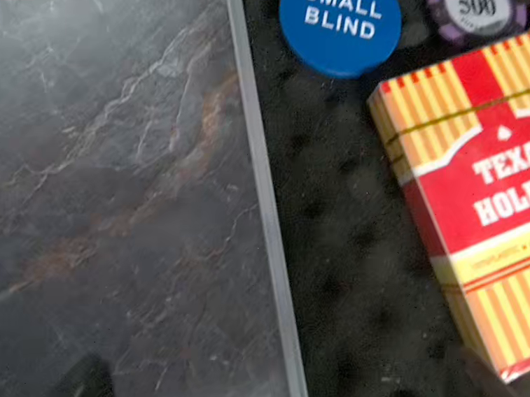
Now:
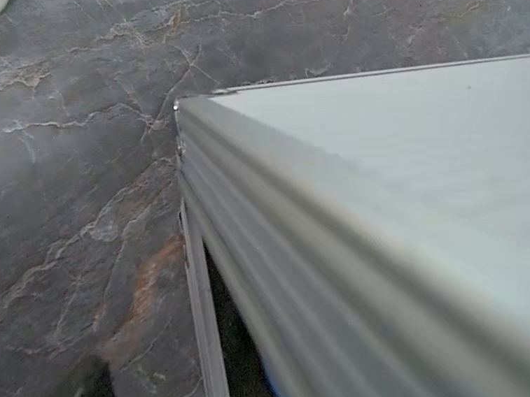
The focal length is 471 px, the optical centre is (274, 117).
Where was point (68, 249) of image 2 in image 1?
[140, 85]
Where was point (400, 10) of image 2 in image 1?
out of view
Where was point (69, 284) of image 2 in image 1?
[144, 114]
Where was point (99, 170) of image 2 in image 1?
[160, 15]
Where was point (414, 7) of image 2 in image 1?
out of view
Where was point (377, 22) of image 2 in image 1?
out of view
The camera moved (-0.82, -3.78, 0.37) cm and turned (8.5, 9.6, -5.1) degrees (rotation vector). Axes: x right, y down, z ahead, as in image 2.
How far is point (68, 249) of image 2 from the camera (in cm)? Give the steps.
In image 1: (140, 85)
Lens distortion: small, but non-square pixels can throw off triangulation
Depth by eye ≈ 17.7 cm
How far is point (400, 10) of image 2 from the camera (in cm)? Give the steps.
In image 1: out of view, so can't triangulate
Depth by eye ≈ 27.2 cm
